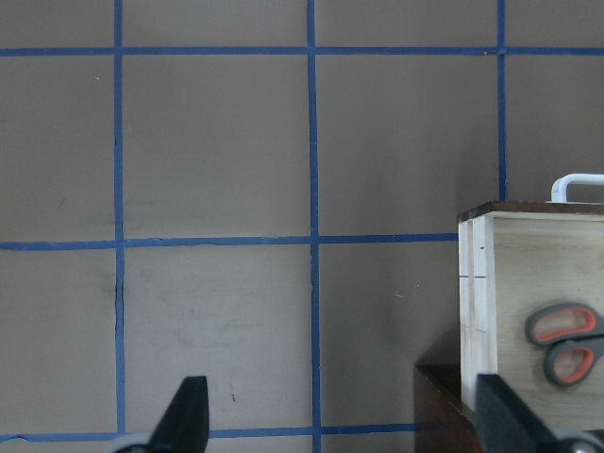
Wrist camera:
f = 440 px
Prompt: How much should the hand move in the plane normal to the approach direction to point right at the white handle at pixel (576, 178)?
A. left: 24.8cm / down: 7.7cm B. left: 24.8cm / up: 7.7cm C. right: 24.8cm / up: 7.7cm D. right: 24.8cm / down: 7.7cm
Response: C

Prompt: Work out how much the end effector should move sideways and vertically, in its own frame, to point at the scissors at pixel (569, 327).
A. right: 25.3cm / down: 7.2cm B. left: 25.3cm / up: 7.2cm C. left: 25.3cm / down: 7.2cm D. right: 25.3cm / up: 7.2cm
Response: A

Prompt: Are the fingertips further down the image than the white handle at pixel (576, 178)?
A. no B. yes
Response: B

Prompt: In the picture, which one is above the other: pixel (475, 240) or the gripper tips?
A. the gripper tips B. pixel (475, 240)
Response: B

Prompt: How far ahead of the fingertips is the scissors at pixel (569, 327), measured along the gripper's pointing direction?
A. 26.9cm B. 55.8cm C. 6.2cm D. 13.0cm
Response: A

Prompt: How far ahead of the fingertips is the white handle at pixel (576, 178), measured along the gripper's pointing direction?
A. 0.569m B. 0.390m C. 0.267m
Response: C

